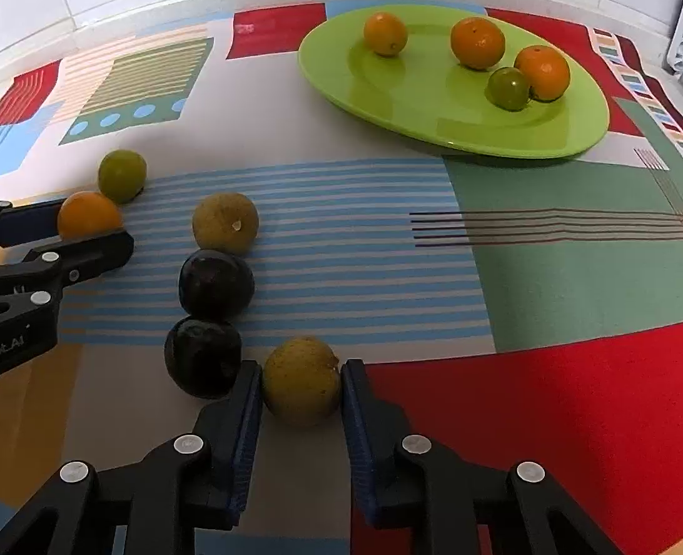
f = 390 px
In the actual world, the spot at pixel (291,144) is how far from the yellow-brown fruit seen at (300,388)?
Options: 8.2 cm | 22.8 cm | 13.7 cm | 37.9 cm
13.7 cm
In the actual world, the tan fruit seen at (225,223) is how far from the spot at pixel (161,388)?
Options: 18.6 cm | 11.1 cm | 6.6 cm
6.6 cm
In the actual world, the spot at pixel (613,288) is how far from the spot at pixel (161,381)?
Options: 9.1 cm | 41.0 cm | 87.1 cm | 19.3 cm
19.3 cm
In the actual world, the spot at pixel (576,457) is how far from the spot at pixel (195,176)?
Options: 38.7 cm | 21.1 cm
21.1 cm
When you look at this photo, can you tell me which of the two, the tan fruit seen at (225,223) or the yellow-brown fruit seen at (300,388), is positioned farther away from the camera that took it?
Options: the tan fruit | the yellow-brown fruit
the tan fruit
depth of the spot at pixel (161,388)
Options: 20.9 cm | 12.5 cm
12.5 cm
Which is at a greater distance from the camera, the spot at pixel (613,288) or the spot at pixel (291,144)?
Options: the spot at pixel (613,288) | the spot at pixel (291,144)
the spot at pixel (291,144)
